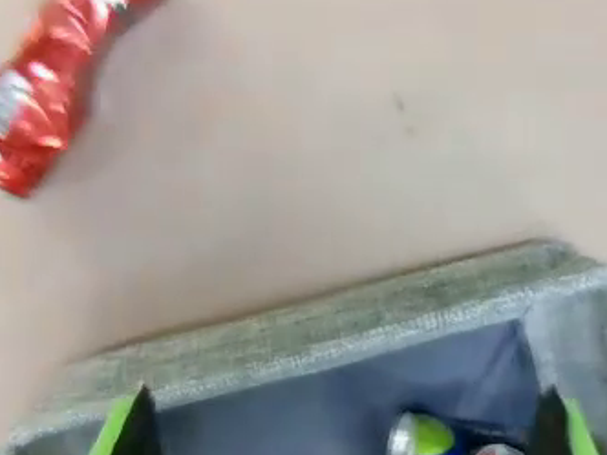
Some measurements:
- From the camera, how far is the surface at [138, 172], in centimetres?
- 31.8 centimetres
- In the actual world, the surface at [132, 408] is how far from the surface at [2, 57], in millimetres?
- 255 millimetres
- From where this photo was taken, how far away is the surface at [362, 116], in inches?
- 12.5 inches
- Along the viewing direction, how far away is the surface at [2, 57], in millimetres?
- 315 millimetres
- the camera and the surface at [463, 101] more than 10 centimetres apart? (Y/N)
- Y
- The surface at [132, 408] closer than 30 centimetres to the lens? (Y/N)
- Y
